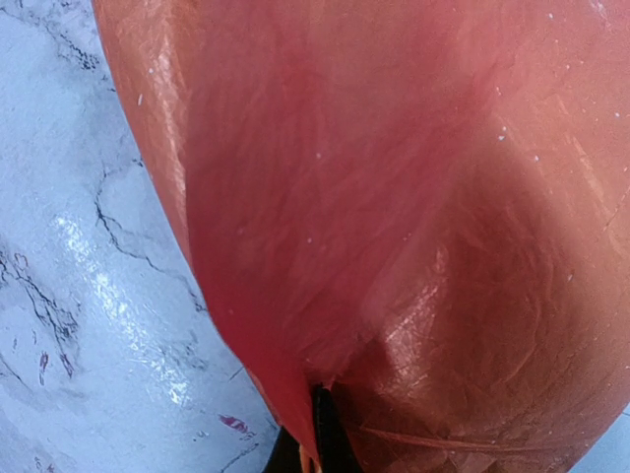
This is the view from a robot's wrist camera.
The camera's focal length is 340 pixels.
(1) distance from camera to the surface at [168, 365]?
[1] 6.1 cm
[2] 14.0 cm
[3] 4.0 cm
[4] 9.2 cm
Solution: 4
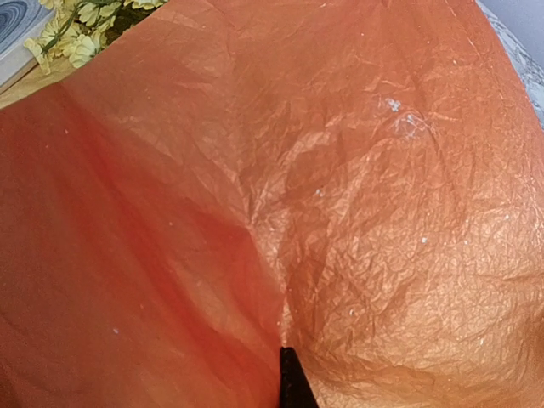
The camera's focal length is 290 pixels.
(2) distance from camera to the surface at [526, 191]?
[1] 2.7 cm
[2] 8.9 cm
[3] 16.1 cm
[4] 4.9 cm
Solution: 3
